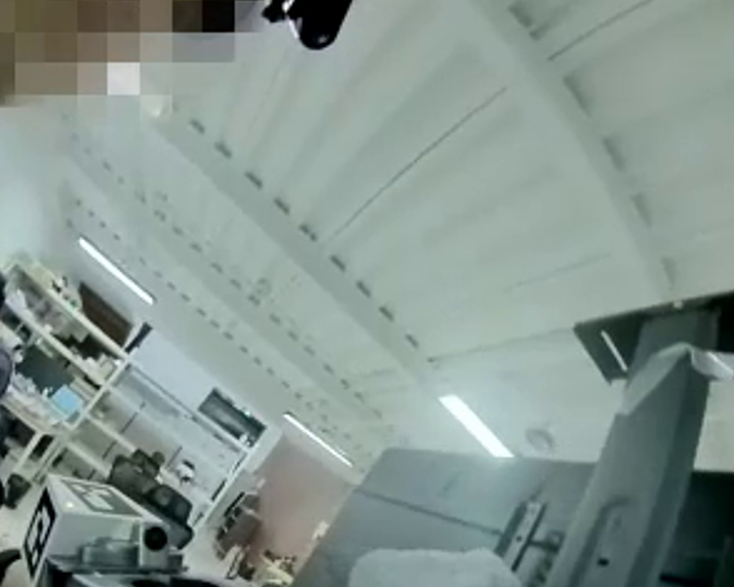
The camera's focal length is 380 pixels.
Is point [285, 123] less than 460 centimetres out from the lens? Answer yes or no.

Yes

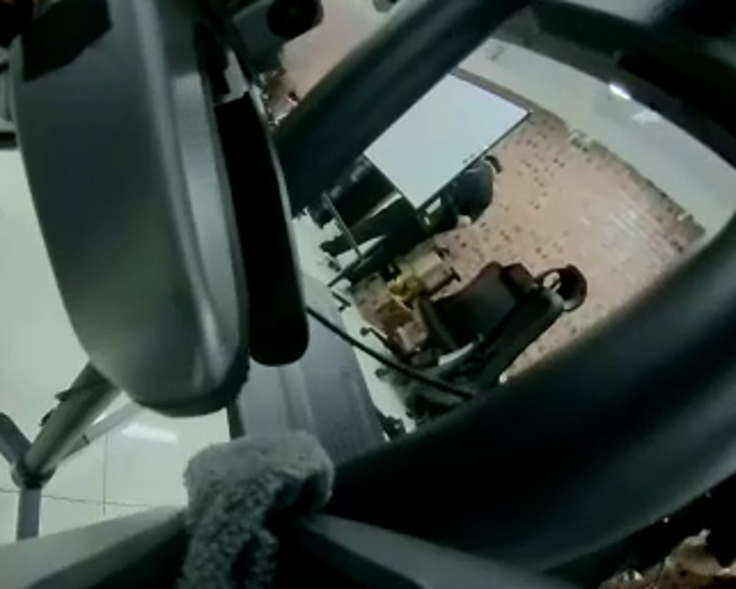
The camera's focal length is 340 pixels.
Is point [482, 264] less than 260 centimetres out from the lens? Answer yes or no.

No

